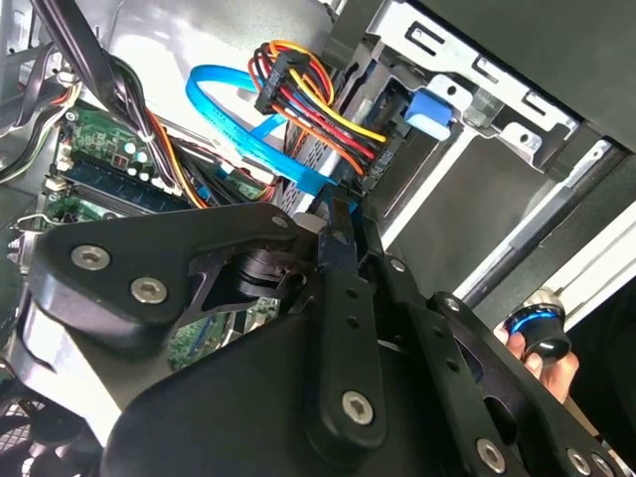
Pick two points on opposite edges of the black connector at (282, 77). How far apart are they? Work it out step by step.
Actual span ≈ 2.5 cm
Opposite edges: (259, 112), (299, 53)
Apparent span = sqrt((299 - 259)^2 + (112 - 53)^2) = 71 px
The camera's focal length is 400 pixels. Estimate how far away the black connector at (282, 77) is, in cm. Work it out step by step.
Distance = focal length * actual span / apparent span = 400 * 2.5 / 71 = 14.1 cm
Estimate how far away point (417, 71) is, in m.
0.139
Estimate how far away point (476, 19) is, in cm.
11.1
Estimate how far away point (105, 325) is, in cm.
6.4
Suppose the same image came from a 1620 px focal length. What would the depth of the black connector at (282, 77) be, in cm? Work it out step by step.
Distance = focal length * actual span / apparent span = 1620 * 2.5 / 71 = 57.0 cm
